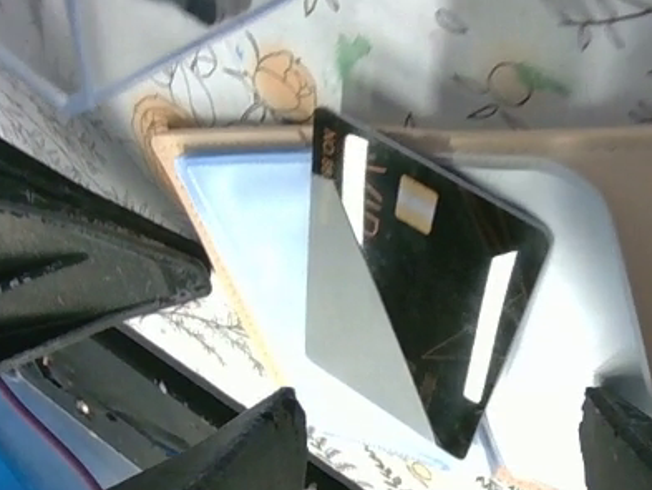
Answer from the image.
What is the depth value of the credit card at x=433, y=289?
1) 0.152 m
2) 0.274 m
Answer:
1)
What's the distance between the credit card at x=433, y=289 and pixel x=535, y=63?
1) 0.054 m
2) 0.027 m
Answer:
1)
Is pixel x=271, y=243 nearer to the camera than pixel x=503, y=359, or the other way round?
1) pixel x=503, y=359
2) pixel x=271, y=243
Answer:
1)
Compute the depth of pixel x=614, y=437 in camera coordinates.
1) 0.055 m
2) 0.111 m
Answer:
2)
